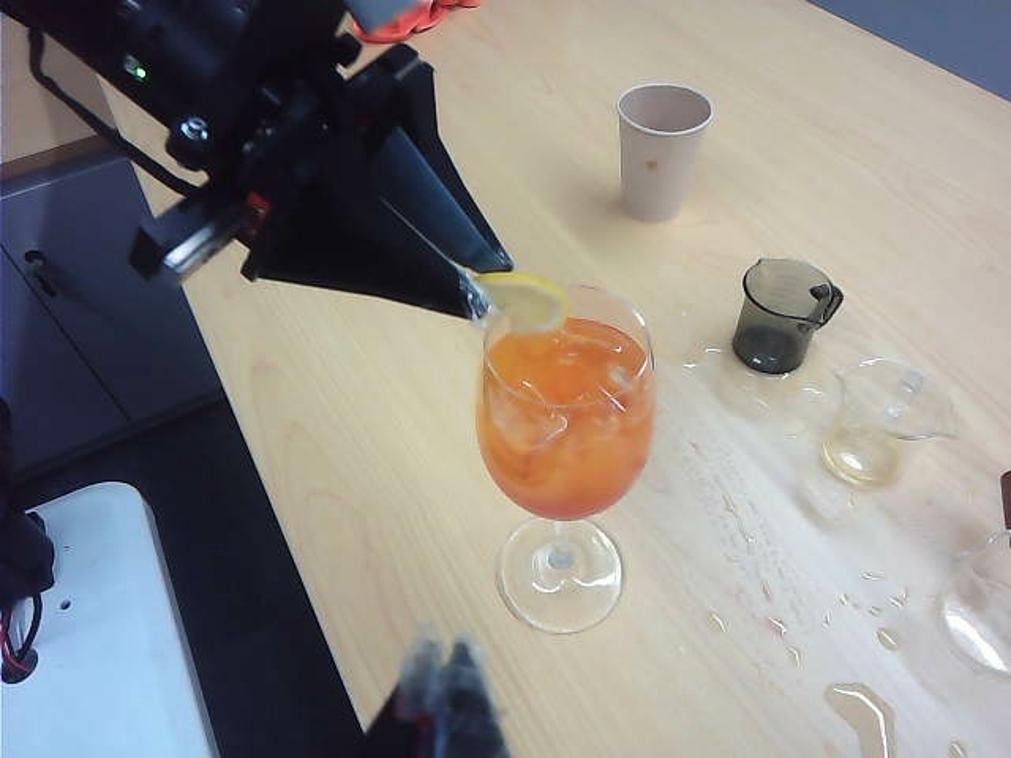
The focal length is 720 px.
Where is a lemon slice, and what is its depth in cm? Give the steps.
Position in the image: (531, 300)
Opposite edges: (490, 301), (567, 301)
Size in pixels = 567 - 490 = 77 px
Actual size ≈ 3.0 cm
Depth = focal length * actual size / size in pixels = 720 * 3.0 / 77 = 28.1 cm
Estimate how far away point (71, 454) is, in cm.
143.4
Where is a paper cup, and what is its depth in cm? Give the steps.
Position in the image: (665, 119)
Opposite edges: (665, 84), (665, 218)
Size in pixels = 218 - 84 = 134 px
Actual size ≈ 10.8 cm
Depth = focal length * actual size / size in pixels = 720 * 10.8 / 134 = 58.0 cm
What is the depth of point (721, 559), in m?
0.425
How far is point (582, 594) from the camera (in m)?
0.414
